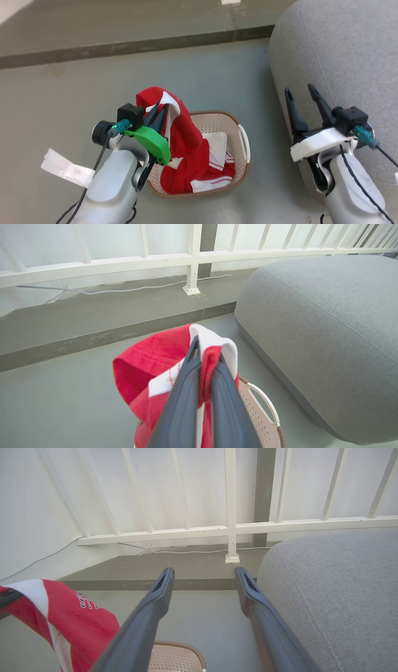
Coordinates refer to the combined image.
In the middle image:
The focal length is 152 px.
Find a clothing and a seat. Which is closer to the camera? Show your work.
Clothing: pixel (146, 361), depth: about 13.1 cm
Seat: pixel (326, 327), depth: about 33.8 cm
Depths: 13.1 < 33.8
Closer: clothing
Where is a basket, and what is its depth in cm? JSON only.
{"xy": [264, 417], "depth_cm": 35.6}
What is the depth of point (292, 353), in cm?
41.4
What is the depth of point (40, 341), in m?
0.475
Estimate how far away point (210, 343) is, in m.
0.084
